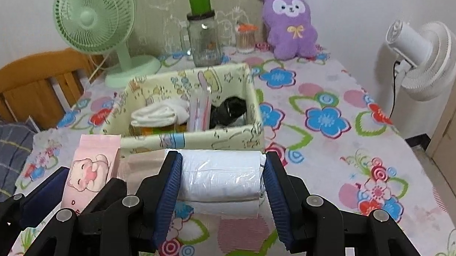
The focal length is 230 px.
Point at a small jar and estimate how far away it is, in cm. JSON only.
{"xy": [202, 27], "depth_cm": 53.8}
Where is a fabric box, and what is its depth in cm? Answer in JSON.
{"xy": [227, 81], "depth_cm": 36.2}
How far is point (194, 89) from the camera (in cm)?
37.0
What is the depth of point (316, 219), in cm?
6.6
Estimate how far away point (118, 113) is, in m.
0.299
